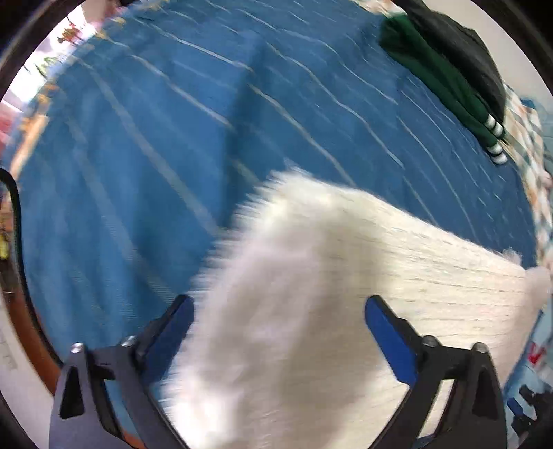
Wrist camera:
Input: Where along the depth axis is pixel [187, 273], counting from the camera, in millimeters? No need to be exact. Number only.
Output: 131
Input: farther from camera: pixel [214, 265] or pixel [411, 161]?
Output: pixel [411, 161]
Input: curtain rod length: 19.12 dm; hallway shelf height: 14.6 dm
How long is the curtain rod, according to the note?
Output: 19.12 dm
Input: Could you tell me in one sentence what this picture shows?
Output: Two dark gripper fingers with blue inner pads are positioned over a cream-white, fluffy-edged piece of fabric lying on a blue striped cover, with dark folded clothes near the top right.
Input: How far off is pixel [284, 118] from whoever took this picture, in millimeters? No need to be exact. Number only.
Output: 157
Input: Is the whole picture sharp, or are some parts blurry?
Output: Some parts are blurry, especially the left side.
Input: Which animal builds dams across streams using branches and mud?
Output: Beavers build dams across streams using branches and mud.
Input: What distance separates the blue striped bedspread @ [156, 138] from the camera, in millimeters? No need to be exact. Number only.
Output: 138
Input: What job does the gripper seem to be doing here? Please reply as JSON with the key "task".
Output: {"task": "handling or folding a cream-white piece of fabric on a bed-like surface"}
